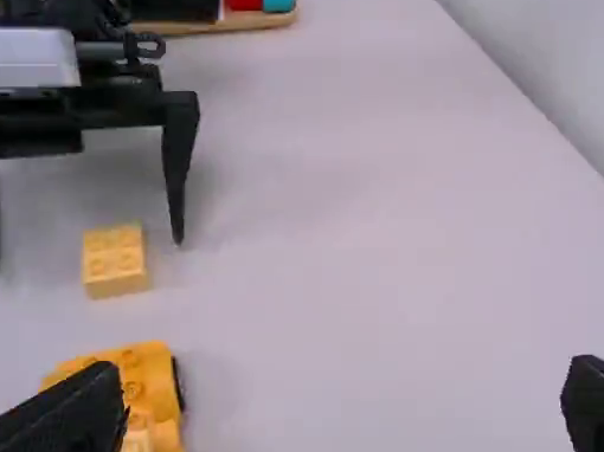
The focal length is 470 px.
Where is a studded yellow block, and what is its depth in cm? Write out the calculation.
Location: (116, 271)
Edge pixels: (108, 228), (118, 295)
Size in the image = √((118 − 108)² + (295 − 228)²) = 68 px
Physical size ≈ 3.9 cm
Distance = focal length × physical size / size in the image = 470 × 3.9 / 68 = 27.0 cm
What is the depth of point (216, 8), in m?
0.31
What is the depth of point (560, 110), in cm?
45.9
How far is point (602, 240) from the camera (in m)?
0.36
